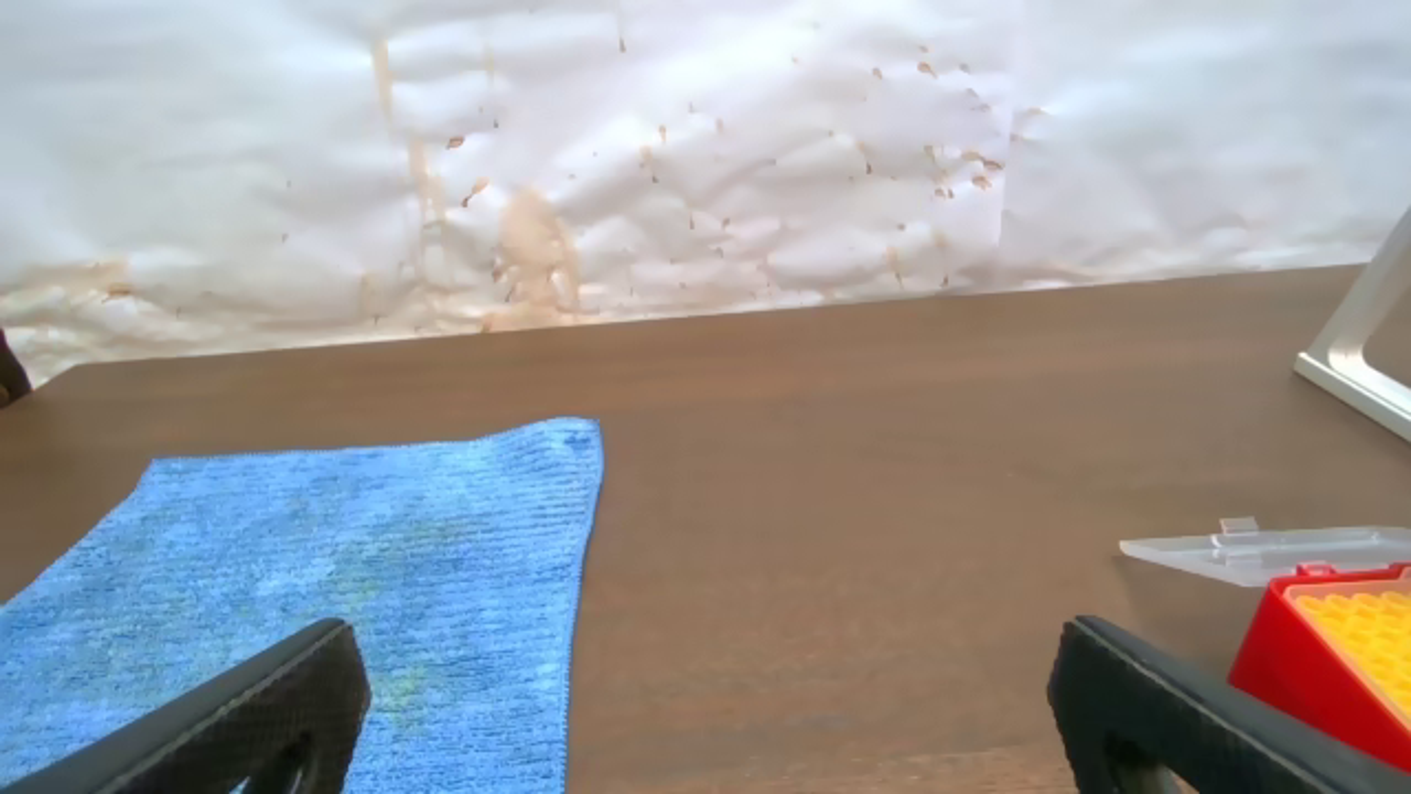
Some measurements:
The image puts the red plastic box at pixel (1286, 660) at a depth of 23.9cm.
